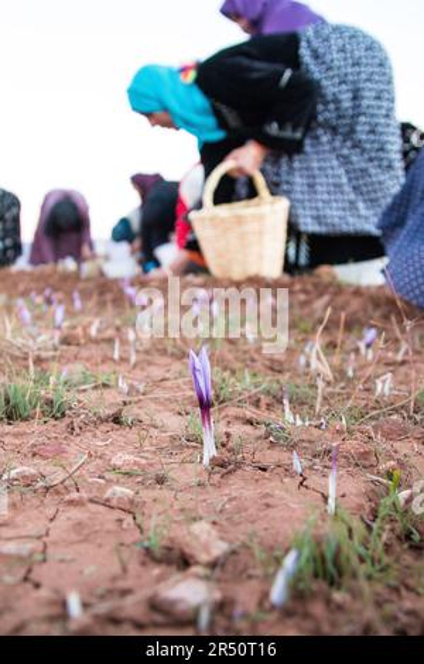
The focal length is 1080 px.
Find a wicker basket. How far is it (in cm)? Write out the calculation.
Position in the image: (242, 230)
Edges: (215, 168), (263, 276)
Size in the image = sqrt((263 - 215)**2 + (276 - 168)**2) = 118 px
Actual size ~ 40.9 cm
Distance from the camera = focal length * actual size / size in the image = 1080 * 40.9 / 118 = 374.3 cm
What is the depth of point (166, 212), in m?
5.52
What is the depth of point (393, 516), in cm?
189.8
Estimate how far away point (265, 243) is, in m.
3.76
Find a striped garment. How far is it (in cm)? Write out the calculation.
Position in the image: (342, 136)
Edges: (334, 232), (354, 28)
Size in the image = sqrt((354 - 334)**2 + (232 - 28)**2) = 205 px
Actual size ~ 72.5 cm
Distance from the camera = focal length * actual size / size in the image = 1080 * 72.5 / 205 = 382.0 cm
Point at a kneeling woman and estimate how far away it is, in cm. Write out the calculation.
Position in the image: (296, 130)
Edges: (151, 65), (389, 198)
Size in the image = sqrt((389 - 151)**2 + (198 - 65)**2) = 273 px
Actual size ~ 97.4 cm
Distance from the camera = focal length * actual size / size in the image = 1080 * 97.4 / 273 = 385.3 cm
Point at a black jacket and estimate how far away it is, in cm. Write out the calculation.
Position in the image: (262, 92)
Edges: (222, 51), (304, 137)
Size in the image = sqrt((304 - 222)**2 + (137 - 51)**2) = 119 px
Actual size ~ 42.3 cm
Distance from the camera = focal length * actual size / size in the image = 1080 * 42.3 / 119 = 383.9 cm
